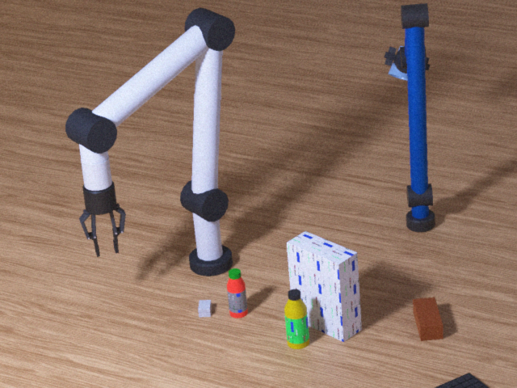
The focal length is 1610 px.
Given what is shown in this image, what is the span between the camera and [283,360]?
3.746 m

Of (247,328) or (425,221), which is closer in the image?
(247,328)

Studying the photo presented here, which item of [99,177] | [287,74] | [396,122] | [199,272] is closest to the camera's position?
[99,177]

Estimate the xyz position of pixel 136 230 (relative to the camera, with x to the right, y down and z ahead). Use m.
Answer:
(-0.328, 0.099, 4.330)

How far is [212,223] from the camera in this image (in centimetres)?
404.7

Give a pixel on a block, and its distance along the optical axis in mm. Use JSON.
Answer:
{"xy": [204, 308], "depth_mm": 3924}

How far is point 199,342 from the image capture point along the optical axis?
3838 millimetres

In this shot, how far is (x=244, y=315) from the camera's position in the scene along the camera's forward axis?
154.29 inches

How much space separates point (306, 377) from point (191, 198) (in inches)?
23.73

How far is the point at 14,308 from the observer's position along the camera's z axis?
158.95 inches

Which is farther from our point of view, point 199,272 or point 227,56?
point 227,56

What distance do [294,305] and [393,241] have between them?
0.535 m

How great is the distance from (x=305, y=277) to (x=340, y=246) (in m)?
0.116

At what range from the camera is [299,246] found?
12.359 ft

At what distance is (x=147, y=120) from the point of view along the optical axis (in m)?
4.914

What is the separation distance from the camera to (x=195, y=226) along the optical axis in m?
4.065

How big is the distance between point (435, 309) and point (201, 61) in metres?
0.817

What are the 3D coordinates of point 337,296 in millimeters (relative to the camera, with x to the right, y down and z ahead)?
(183, 238, 3736)
